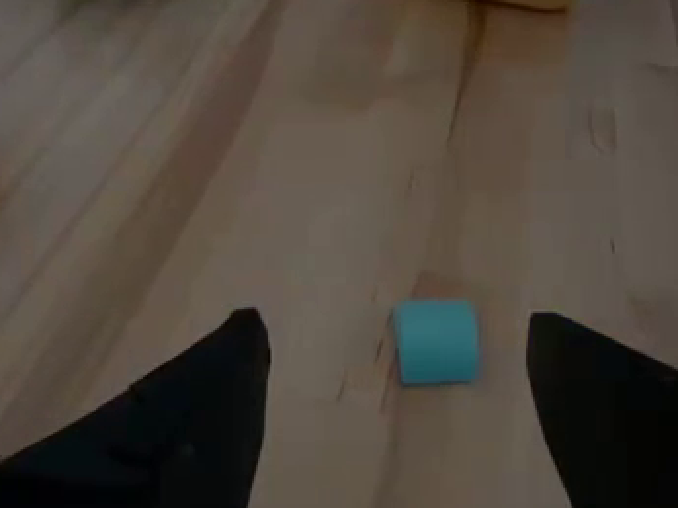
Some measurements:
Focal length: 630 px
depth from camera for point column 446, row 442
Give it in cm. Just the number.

23.3

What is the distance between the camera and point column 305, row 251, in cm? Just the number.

28.8

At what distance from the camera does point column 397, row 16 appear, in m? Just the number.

0.421

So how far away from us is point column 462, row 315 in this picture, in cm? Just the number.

24.7

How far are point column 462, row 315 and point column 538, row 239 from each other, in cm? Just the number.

7.6

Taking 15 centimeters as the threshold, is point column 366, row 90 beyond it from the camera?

Yes.

